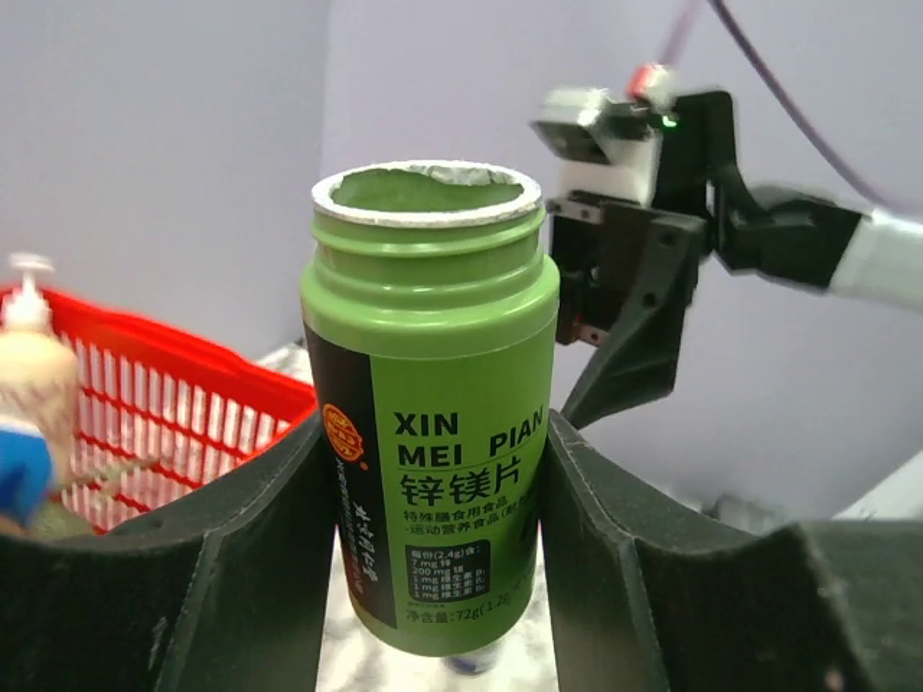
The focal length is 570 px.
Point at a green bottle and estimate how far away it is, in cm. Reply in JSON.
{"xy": [430, 277], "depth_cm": 8.8}
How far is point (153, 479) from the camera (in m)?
0.50
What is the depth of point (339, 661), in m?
0.49
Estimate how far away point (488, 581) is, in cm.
12.1
